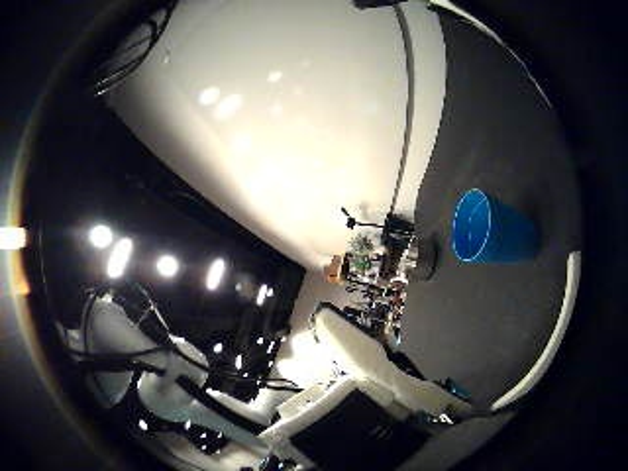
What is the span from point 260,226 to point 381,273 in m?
2.081

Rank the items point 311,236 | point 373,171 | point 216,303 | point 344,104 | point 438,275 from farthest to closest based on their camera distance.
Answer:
point 216,303 → point 311,236 → point 373,171 → point 344,104 → point 438,275

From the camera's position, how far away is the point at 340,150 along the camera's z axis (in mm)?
828

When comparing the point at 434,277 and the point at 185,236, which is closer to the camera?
the point at 434,277

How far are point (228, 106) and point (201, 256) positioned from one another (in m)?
2.895

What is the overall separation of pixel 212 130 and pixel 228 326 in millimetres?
4397

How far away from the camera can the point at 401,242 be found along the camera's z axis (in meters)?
1.474

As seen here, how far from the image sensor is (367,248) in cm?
166.3

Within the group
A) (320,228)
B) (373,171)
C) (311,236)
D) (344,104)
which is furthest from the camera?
(311,236)

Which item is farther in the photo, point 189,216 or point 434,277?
point 189,216

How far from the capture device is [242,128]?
812 mm

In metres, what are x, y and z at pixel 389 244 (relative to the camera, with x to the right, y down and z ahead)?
(0.817, 0.138, 1.554)

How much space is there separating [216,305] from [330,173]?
3.797 m

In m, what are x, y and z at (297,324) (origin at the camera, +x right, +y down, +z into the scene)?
(-0.730, 3.740, 5.417)

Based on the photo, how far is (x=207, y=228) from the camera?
2608 millimetres

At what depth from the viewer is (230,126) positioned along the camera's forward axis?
0.804m

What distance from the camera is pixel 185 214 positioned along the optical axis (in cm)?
216.6

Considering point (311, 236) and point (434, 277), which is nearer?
point (434, 277)

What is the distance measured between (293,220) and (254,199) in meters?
0.573

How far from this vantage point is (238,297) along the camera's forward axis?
3.519m

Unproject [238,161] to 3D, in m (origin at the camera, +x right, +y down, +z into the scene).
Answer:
(-0.673, -0.612, 1.149)

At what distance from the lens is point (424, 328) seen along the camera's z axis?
0.385m

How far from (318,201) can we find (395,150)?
2.718 feet
